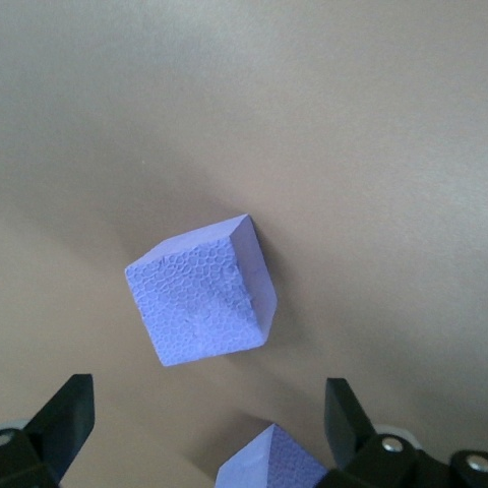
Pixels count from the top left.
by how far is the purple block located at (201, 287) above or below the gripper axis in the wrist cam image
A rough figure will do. Up by 4 cm
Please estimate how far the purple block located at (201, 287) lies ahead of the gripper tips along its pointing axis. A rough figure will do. 3 cm
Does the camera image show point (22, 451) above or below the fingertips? Below
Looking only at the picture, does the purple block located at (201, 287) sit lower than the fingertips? No
